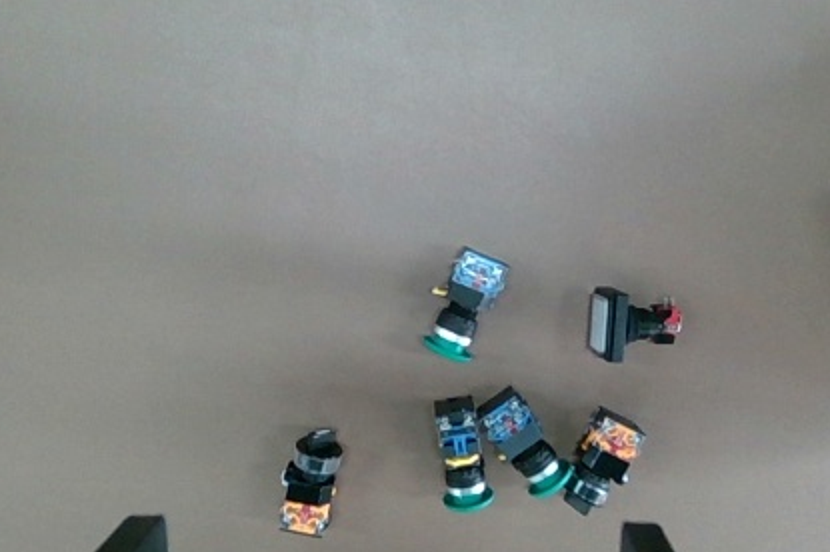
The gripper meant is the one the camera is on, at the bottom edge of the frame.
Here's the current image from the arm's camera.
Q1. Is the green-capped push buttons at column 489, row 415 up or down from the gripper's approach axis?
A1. In the gripper's own frame, the vertical direction toward the green-capped push buttons at column 489, row 415 is down.

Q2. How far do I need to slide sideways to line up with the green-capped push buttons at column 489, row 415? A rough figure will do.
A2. The left/right displacement of the green-capped push buttons at column 489, row 415 relative to the tool tip is 4 centimeters to the right.

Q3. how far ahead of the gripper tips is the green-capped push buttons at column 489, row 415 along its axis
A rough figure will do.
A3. In the gripper's forward direction, the gap from the tips to the green-capped push buttons at column 489, row 415 measures 39 centimeters.

